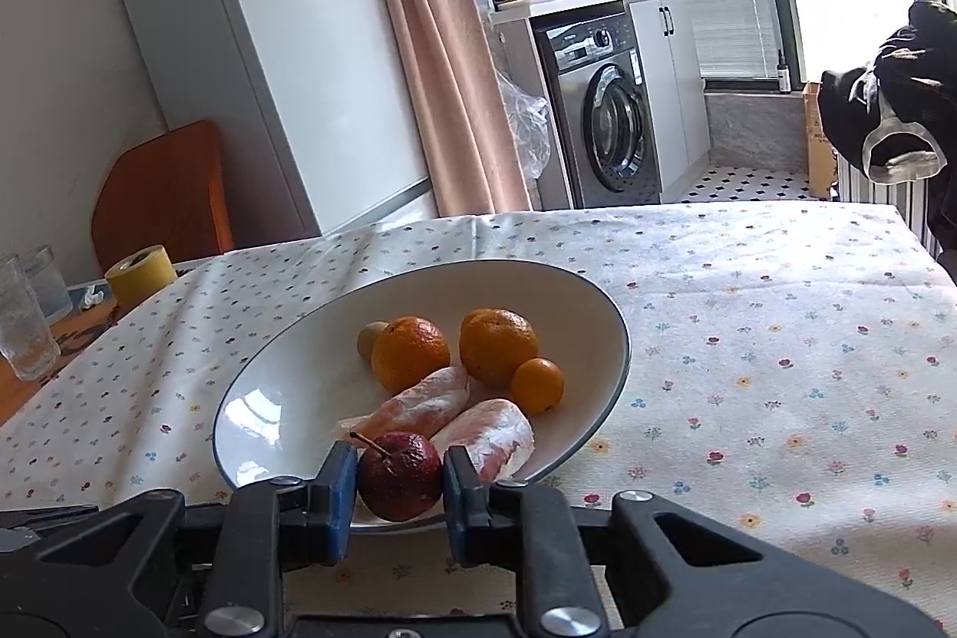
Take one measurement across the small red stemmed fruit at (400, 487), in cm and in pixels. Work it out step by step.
Real size ~ 2.1 cm
Edges: (394, 431), (404, 521)
Apparent size = sqrt((404 - 394)**2 + (521 - 431)**2) = 91 px
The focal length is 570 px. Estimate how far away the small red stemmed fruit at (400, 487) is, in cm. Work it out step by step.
Depth = focal length * real size / apparent size = 570 * 2.1 / 91 = 13.2 cm
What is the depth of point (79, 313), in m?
0.690
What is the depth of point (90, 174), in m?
1.271
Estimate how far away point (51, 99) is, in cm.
115.6
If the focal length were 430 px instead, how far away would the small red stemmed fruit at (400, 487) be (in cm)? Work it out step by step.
Depth = focal length * real size / apparent size = 430 * 2.1 / 91 = 9.9 cm
